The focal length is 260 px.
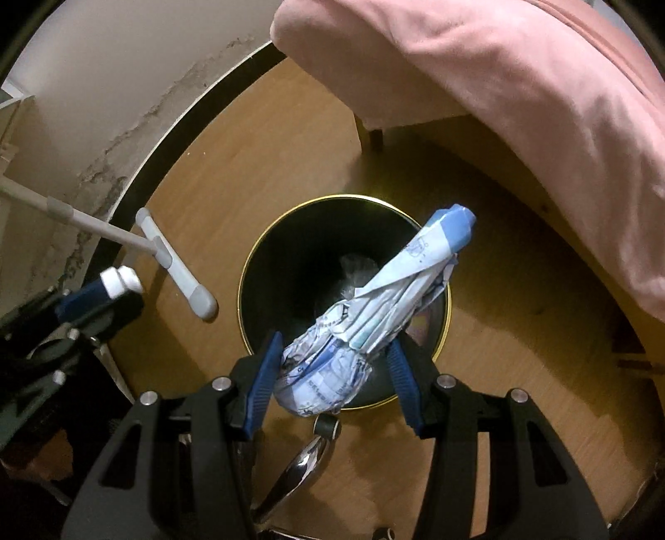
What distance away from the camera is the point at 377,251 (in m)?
0.407

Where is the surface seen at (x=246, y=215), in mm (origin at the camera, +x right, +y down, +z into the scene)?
(-221, -146, 610)

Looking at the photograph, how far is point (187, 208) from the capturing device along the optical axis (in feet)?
2.175

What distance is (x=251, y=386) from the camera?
79 mm

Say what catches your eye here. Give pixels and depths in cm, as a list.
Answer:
- crumpled blue-and-white wrapper (374, 308): 9.8 cm
- white plastic bottle cap (121, 282): 10.9 cm

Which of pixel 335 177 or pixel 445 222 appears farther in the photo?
pixel 335 177

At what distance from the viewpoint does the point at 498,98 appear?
0.147m

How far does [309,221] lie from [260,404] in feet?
0.904

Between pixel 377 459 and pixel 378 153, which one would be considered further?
pixel 378 153

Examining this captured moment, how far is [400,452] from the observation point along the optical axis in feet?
1.436

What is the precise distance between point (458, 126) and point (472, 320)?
37.0cm

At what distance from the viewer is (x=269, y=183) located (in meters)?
0.616

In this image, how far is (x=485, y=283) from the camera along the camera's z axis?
472mm

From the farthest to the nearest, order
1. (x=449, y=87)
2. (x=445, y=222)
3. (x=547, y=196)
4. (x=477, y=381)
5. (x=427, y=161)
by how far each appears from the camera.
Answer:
1. (x=427, y=161)
2. (x=477, y=381)
3. (x=547, y=196)
4. (x=449, y=87)
5. (x=445, y=222)

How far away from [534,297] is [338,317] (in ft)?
1.825

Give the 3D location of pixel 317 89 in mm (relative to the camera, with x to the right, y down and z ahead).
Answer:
(-54, -596, 668)

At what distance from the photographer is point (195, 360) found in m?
0.565

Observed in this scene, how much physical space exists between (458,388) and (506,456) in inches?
1.19
